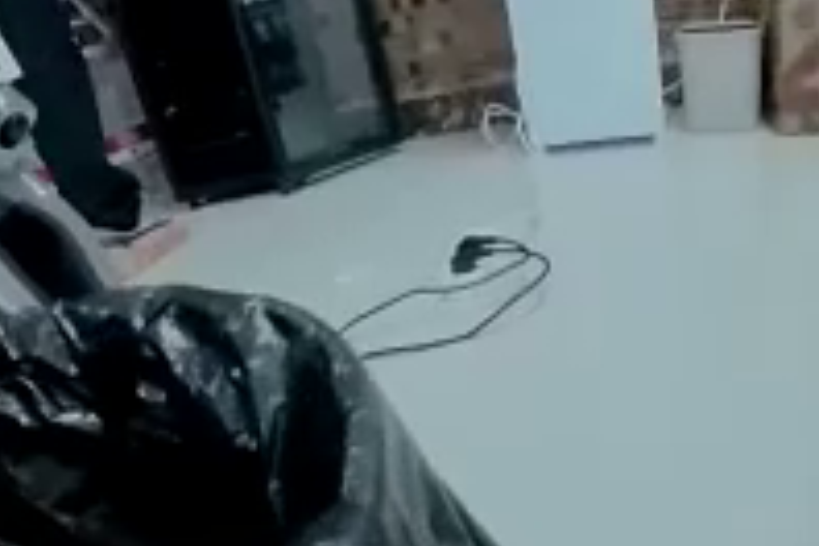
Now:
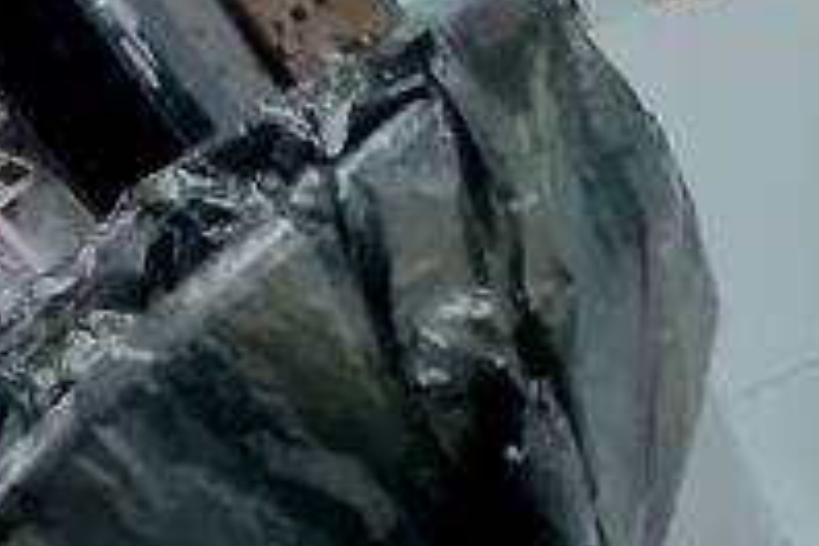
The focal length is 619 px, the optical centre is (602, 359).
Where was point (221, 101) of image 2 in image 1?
[312, 52]
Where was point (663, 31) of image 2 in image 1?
[755, 166]
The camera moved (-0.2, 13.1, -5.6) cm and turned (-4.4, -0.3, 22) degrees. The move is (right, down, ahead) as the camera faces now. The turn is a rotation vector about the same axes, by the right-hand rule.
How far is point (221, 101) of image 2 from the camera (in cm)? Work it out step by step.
Same point in image 1: (312, 52)
Lens distortion: too large to triangulate
Estimated depth ≈ 140.1 cm
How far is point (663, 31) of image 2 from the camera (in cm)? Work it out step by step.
Same point in image 1: (755, 166)
Lens distortion: too large to triangulate
Estimated depth ≈ 113.8 cm
